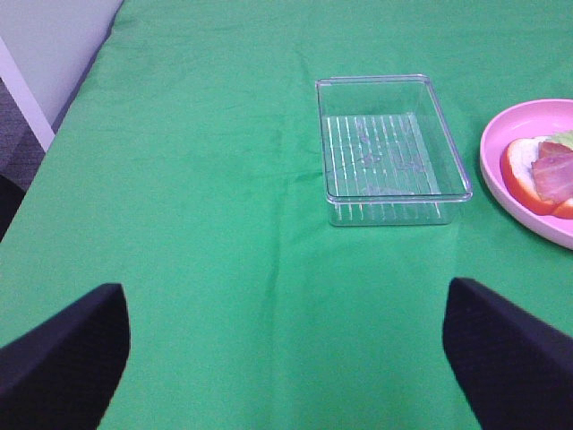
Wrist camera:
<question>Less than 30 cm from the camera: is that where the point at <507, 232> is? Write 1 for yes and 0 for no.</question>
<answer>0</answer>
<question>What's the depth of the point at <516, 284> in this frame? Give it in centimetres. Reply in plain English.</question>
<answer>I'd estimate 39.7 cm.</answer>
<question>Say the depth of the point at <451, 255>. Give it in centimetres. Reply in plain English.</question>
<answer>Maybe 41.8 cm.</answer>
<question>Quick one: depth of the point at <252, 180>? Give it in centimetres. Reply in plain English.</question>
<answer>Estimated at 48.5 cm.</answer>
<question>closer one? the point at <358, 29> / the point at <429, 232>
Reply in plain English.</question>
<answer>The point at <429, 232> is closer to the camera.</answer>
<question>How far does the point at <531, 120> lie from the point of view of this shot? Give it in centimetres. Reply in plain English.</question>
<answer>Estimated at 51.4 cm.</answer>
